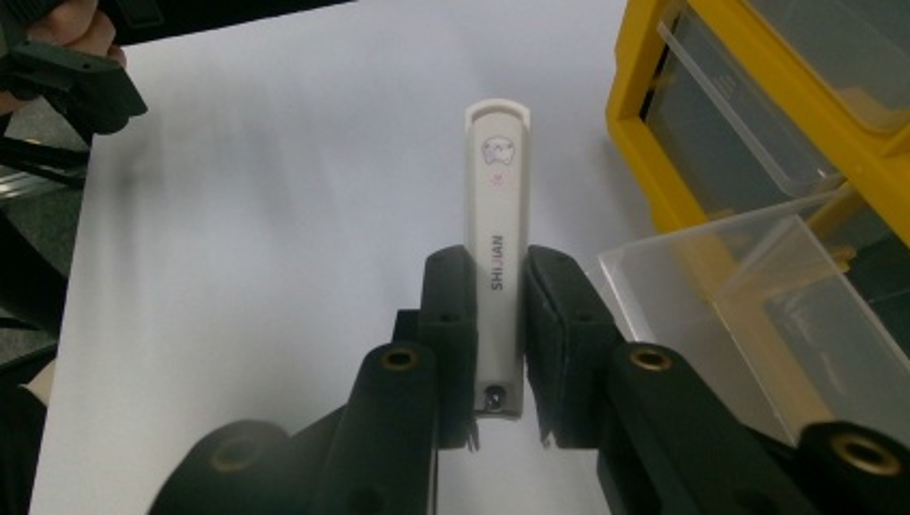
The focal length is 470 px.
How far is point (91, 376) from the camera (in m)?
0.25
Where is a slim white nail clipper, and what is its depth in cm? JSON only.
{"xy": [496, 127], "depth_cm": 8.4}
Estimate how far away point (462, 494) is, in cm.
21.3
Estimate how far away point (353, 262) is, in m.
0.28
